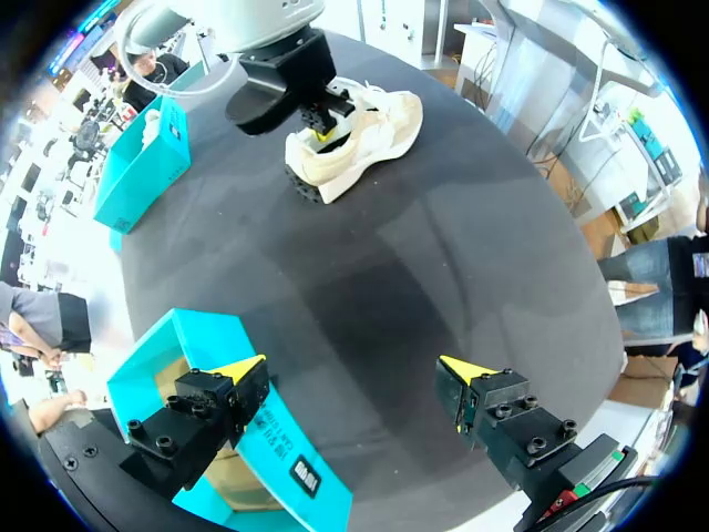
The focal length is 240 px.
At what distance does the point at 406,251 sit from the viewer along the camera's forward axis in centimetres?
34.0

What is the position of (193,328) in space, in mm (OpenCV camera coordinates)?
(-188, 67, 225)

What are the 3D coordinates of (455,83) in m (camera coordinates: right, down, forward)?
(0.640, -1.164, 0.998)

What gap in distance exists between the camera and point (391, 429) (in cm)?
28.5

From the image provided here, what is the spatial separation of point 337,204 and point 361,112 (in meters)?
0.152

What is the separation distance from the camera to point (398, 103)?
12.29 inches

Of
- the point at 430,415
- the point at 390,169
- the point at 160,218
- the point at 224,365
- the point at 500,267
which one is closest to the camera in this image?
the point at 224,365

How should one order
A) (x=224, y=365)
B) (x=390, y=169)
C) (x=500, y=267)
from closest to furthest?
(x=224, y=365)
(x=500, y=267)
(x=390, y=169)

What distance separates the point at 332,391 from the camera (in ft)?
1.006

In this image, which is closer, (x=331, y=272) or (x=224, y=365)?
(x=224, y=365)

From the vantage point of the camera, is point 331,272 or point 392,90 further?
point 392,90

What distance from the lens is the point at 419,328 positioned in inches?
12.37

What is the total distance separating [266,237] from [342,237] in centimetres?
12.9

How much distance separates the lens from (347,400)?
30.2cm

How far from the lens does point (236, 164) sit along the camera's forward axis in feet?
1.364

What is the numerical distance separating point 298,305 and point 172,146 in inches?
18.73

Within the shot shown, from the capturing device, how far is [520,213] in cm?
33.3

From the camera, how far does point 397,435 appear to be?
0.926 ft

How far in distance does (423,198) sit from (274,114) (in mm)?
264

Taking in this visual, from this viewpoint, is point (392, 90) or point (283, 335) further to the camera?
point (392, 90)

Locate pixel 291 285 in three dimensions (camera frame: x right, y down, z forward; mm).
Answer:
(-92, 21, 346)

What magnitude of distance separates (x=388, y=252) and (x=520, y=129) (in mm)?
722

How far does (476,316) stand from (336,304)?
210 millimetres
